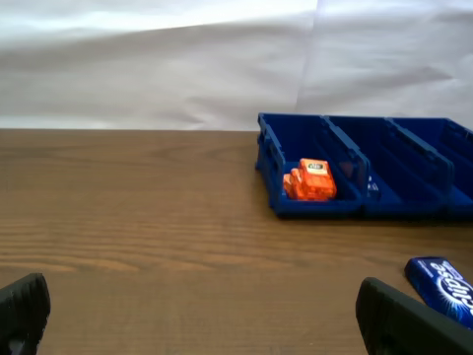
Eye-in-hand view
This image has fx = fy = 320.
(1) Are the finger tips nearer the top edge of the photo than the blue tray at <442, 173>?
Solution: no
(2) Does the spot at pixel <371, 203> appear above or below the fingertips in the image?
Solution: above
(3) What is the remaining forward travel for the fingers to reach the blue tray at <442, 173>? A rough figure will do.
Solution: about 28 cm
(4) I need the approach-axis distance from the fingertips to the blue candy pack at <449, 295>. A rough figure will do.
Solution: about 14 cm
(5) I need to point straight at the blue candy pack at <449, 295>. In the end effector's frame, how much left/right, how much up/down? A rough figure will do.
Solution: 21 cm right, then 14 cm down
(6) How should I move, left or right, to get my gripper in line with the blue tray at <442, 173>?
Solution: right
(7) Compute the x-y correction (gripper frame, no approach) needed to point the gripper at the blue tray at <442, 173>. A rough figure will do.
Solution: 27 cm right, then 9 cm down
